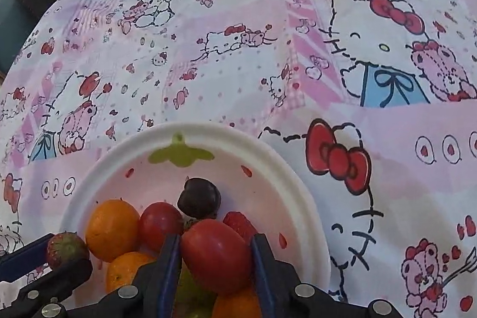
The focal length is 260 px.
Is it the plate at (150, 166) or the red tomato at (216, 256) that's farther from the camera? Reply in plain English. Of the plate at (150, 166) and the red tomato at (216, 256), the one farther from the camera is the plate.
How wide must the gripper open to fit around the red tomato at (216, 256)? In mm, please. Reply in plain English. For the red tomato at (216, 256), the width is 28 millimeters.
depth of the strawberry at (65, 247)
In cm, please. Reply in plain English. The distance between the lens and the strawberry at (65, 247) is 14.7 centimeters.
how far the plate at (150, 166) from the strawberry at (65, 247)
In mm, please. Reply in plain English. In the real scene, the plate at (150, 166) and the strawberry at (65, 247) are separated by 87 millimeters, point to point.
